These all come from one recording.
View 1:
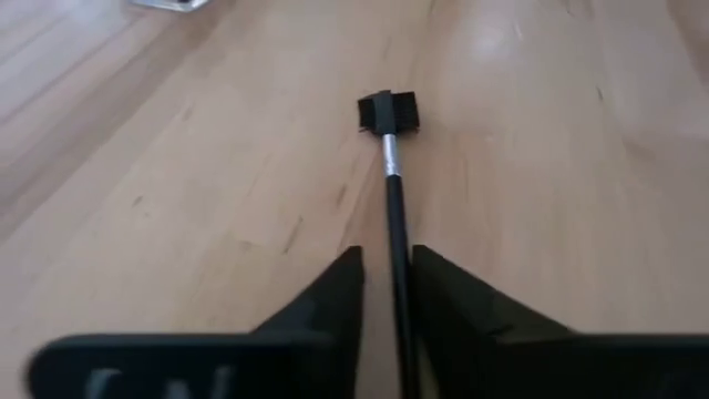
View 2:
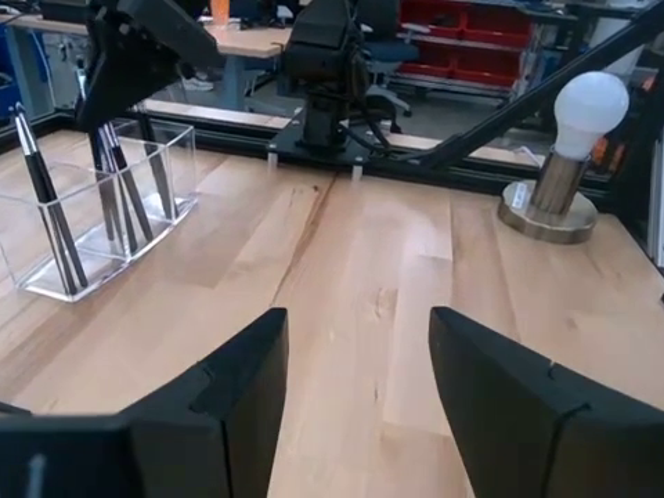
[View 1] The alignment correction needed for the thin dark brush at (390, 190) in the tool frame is 0.1 centimetres to the left and 2.5 centimetres up.
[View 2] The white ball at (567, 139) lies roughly 39.9 centimetres from the fingertips.
